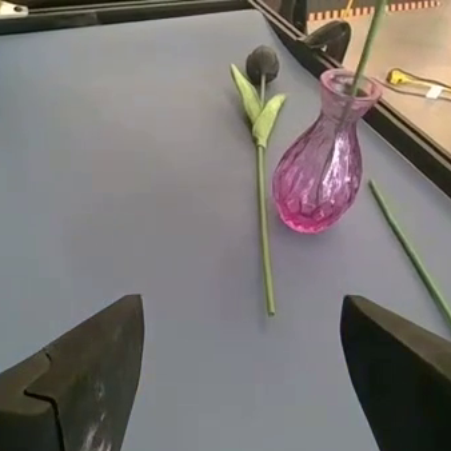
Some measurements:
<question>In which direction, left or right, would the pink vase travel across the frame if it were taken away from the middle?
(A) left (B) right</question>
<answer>(B)</answer>
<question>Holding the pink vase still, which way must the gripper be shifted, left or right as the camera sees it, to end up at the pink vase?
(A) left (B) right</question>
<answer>(B)</answer>
